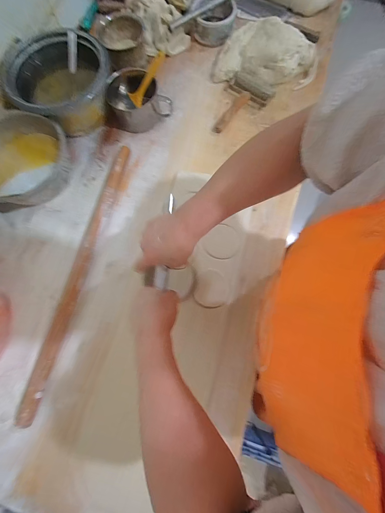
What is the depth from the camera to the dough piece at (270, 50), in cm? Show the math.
Opposite edges: (216, 55), (316, 55)
Physical size parallel to the image plane ≈ 29.0 cm
Size in pixels = 316 − 216 = 100 px
Focal length ≈ 220 px
Distance from the camera = focal length × physical size ÷ size in pixels = 220 × 29.0 ÷ 100 = 63.8 cm
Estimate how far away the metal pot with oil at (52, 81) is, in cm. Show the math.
Opposite edges: (0, 72), (110, 72)
Physical size parallel to the image plane ≈ 30.0 cm
Size in pixels = 110 − 0 = 110 px
Distance from the camera = focal length × physical size ÷ size in pixels = 220 × 30.0 ÷ 110 = 60.0 cm
